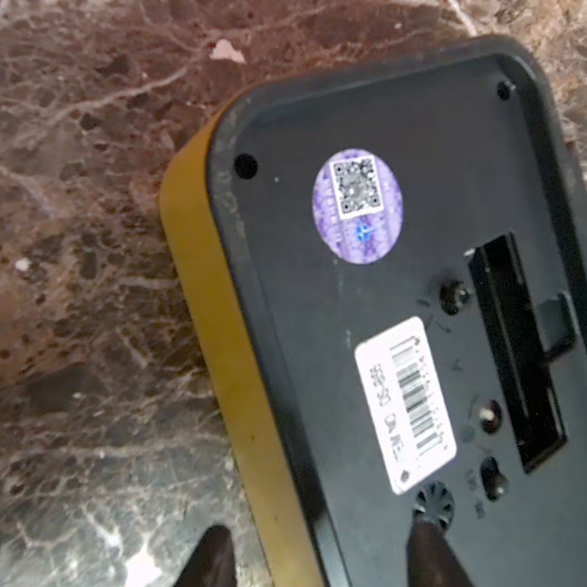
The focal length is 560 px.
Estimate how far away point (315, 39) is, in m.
0.161
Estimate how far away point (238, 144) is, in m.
0.109
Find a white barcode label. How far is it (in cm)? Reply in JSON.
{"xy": [394, 361], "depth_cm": 12.2}
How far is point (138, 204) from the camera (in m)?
0.134
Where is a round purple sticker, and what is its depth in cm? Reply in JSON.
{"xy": [356, 185], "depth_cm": 12.1}
